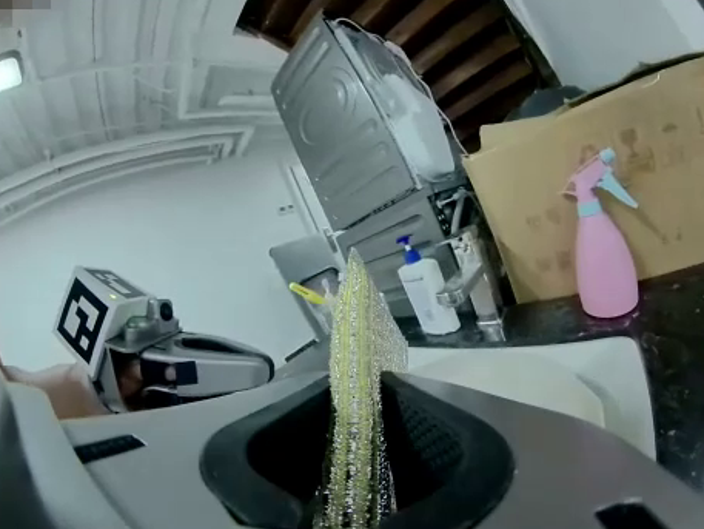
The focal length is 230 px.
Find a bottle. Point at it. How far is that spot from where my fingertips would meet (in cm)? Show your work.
Where the fingertips would meet: at (352, 363), depth: about 10.7 cm
Bottle: at (421, 275), depth: about 40.8 cm
Ahead = object depth - fingertip depth = 40.8 - 10.7 = 30.1 cm
Right of the fingertips: about 10.4 cm
Down from the fingertips: about -1.5 cm
Total distance = sqrt(ahead^2 + right^2 + down^2) = sqrt(30.1^2 + 10.4^2 + (-1.5)^2) = 31.9 cm
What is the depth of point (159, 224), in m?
1.642
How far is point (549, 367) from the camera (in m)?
0.245
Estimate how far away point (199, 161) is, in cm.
196.7
